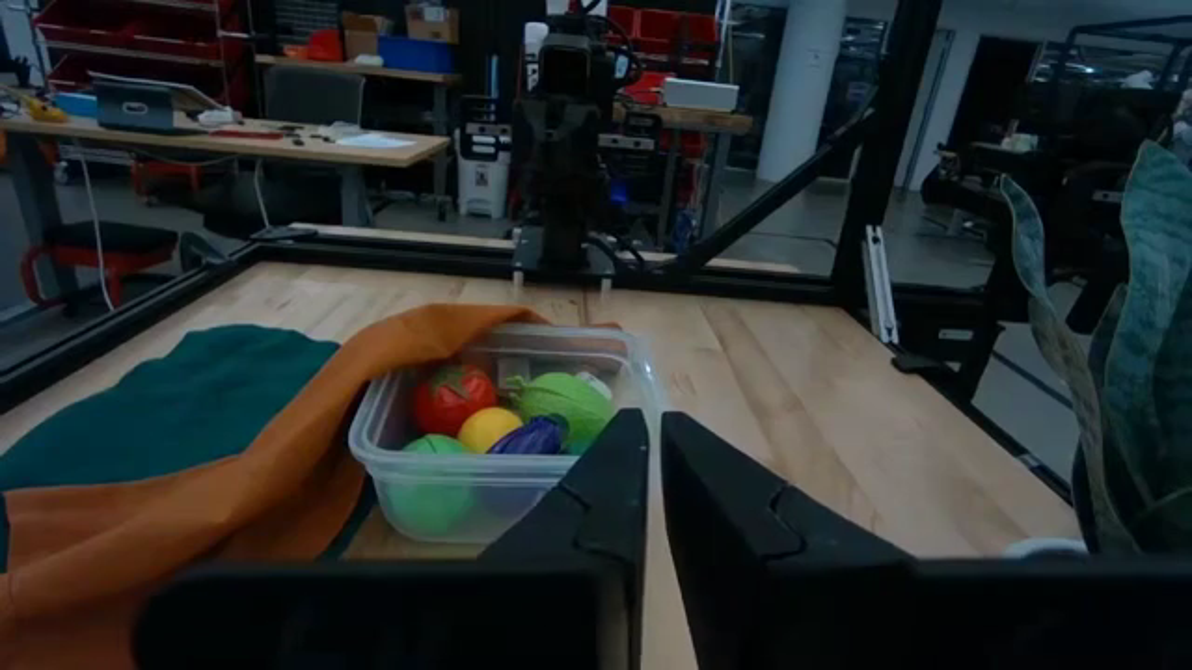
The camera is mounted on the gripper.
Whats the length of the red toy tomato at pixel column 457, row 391 Estimated 2.1 in.
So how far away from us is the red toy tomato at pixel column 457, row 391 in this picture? I'd say 15.1 in.
